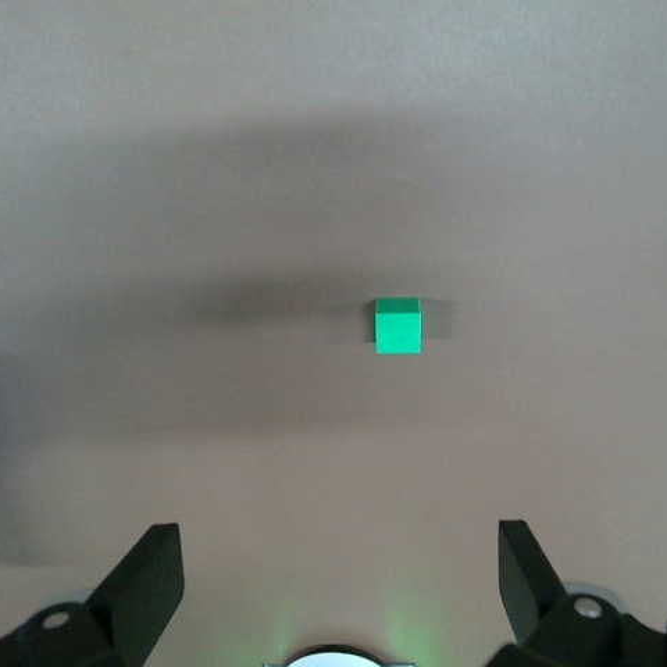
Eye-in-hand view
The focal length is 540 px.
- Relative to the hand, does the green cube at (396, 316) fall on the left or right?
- right
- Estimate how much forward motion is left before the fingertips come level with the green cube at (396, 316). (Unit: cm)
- about 26.5 cm
